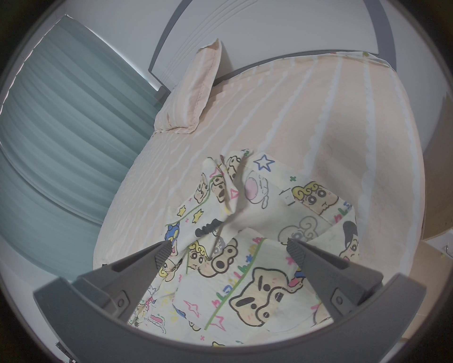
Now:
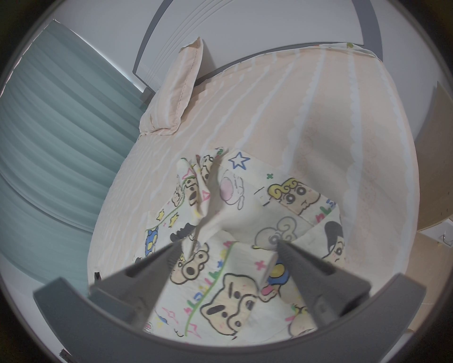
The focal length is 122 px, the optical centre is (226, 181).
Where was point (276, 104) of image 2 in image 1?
[296, 110]
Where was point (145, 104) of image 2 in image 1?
[160, 102]
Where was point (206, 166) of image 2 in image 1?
[233, 166]
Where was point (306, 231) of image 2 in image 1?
[326, 229]
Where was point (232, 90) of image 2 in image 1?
[251, 93]
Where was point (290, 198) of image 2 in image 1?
[312, 200]
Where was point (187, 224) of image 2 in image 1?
[215, 220]
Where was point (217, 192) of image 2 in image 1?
[242, 192]
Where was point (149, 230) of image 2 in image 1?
[169, 225]
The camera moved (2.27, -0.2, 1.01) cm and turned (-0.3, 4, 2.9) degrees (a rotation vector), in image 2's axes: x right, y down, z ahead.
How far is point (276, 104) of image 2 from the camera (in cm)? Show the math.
Match in image 1: (296, 110)
Lens distortion: too large to triangulate
Estimated depth ≈ 18.5 cm
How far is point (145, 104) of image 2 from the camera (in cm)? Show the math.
Match in image 1: (160, 102)
Lens distortion: too large to triangulate
Estimated depth ≈ 111.4 cm
